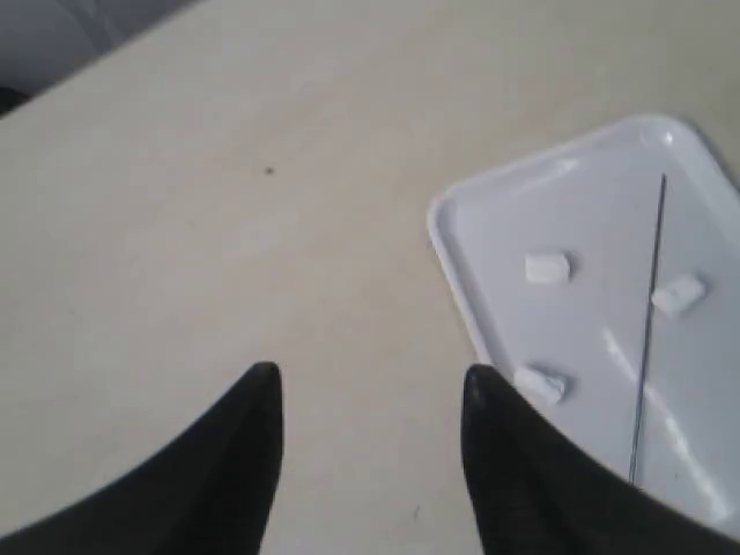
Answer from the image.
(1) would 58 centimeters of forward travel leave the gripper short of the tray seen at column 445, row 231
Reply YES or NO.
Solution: NO.
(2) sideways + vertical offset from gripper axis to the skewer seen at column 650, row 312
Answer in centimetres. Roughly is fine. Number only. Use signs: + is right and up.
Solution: 18, -9
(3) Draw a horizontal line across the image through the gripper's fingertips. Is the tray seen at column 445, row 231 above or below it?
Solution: Above.
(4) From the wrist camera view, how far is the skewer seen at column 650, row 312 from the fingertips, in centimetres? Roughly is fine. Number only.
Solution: 30
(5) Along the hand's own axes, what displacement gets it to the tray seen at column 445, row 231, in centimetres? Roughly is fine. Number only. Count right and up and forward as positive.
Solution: 5, -6, 29
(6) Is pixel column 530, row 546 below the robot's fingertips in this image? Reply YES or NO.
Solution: YES.
